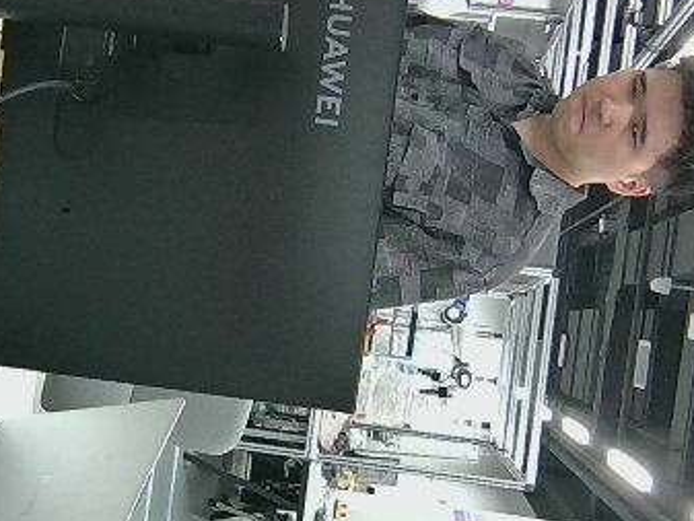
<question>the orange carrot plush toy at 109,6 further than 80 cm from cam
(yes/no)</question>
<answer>There isn't an orange carrot plush toy in this view.</answer>
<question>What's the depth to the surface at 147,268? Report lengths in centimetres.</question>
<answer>Around 78.8 cm.</answer>
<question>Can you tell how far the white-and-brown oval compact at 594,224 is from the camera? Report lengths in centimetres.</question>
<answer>I can't spot any white-and-brown oval compact.</answer>
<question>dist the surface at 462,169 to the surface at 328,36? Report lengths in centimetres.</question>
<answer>Around 56.0 cm.</answer>
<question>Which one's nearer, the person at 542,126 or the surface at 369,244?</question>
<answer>The surface at 369,244.</answer>
